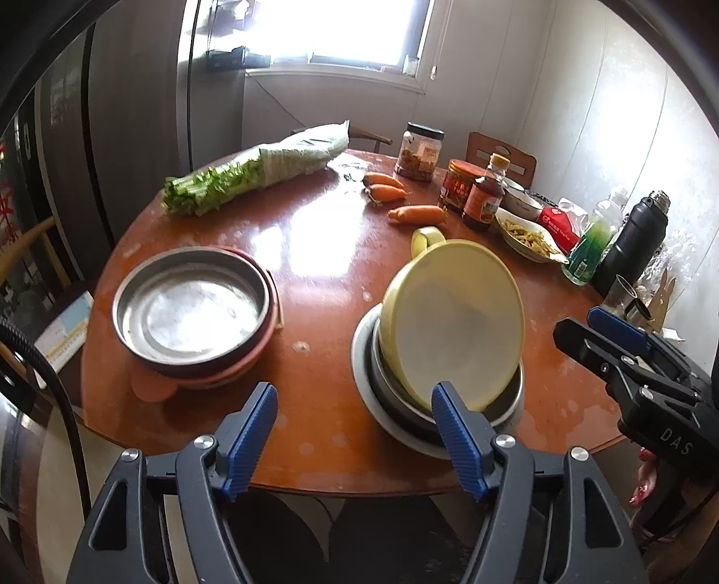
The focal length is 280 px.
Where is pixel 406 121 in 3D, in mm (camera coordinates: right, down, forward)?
(261, -1005, 1162)

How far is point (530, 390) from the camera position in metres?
0.243

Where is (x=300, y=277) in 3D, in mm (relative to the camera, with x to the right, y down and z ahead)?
(-61, -40, 295)

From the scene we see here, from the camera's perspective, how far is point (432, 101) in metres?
1.072

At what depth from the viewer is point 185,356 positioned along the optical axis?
17.6 cm

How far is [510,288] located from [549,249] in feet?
1.410

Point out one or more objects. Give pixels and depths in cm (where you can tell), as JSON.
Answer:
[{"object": "black flask", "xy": [634, 243]}, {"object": "white plate", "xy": [363, 360], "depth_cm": 18.6}, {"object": "steel bowl", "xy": [510, 398], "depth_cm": 17.0}, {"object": "pale yellow bowl", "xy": [454, 315], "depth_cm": 17.0}, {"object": "steel dish", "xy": [193, 306], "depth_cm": 21.1}, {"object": "round wooden table", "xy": [315, 252], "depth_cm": 33.2}]

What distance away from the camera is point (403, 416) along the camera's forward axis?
157mm

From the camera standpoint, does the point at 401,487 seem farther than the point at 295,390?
No

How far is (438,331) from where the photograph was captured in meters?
0.166

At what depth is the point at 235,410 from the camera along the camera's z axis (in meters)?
0.185

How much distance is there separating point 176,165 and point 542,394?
108.2cm

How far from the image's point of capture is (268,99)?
1021 mm

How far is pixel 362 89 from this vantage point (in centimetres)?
103.3

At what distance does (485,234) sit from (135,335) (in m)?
0.545

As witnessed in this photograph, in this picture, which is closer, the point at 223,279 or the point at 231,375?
the point at 231,375

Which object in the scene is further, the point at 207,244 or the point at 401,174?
the point at 401,174

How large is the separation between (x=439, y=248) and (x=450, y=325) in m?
0.050
